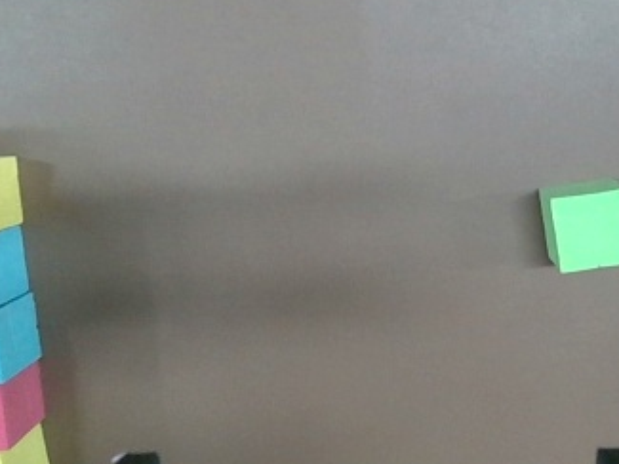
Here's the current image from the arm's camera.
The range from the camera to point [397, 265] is six hundred thirty-one millimetres.
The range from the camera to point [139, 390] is seven hundred six millimetres.
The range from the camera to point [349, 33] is five hundred ninety-six millimetres.
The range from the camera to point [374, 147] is six hundred thirteen millimetres.
